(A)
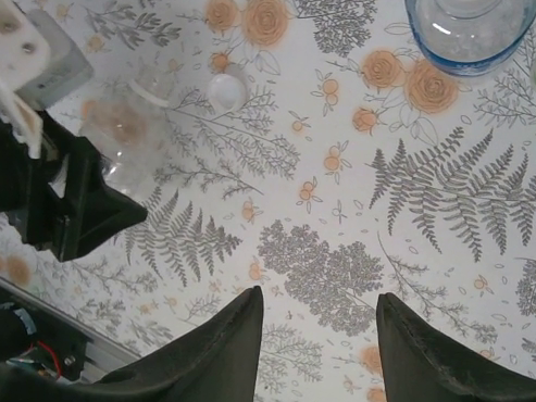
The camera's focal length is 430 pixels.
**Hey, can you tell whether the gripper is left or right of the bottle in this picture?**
left

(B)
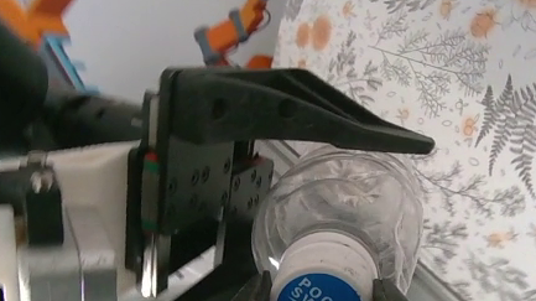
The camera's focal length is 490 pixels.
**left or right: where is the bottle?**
right

